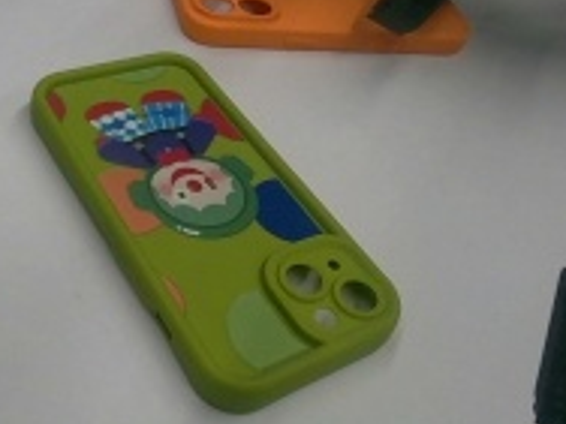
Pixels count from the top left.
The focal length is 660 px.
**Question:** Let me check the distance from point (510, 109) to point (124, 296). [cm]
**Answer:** 22.1 cm

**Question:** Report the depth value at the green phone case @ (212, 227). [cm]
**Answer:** 22.1 cm

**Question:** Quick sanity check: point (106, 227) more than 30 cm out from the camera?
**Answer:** no

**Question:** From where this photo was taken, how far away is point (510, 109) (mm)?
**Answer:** 340 mm

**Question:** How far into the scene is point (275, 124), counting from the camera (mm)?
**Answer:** 285 mm

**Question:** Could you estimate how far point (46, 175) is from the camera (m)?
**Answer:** 0.231 m

